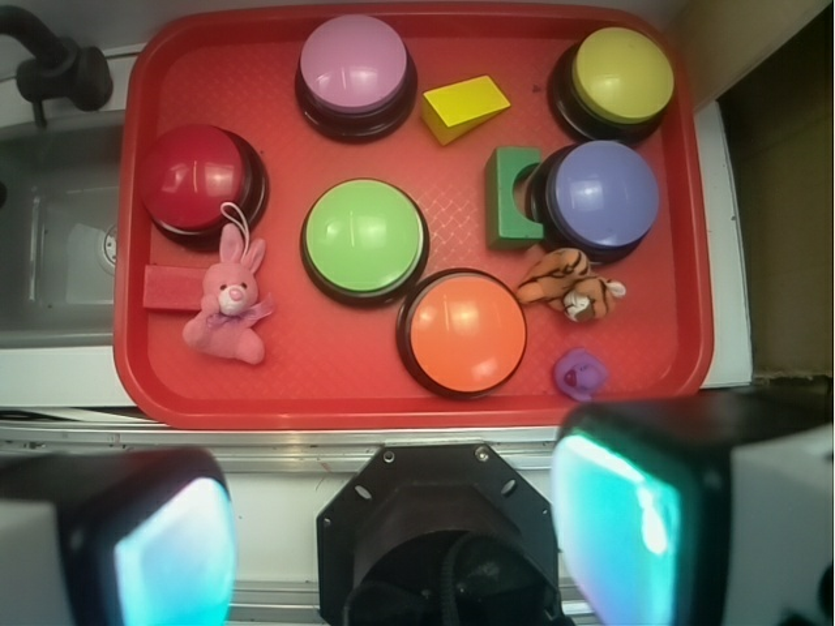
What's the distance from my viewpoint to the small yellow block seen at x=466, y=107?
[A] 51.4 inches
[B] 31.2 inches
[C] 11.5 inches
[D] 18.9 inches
C
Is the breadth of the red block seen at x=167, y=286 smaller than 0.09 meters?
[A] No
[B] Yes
B
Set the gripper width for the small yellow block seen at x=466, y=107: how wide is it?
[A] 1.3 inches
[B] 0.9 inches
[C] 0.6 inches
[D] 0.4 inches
A
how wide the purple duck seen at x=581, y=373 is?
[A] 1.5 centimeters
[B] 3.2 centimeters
B
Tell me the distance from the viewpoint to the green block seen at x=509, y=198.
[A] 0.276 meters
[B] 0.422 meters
A
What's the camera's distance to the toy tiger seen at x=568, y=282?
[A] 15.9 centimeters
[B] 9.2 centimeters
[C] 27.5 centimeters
C
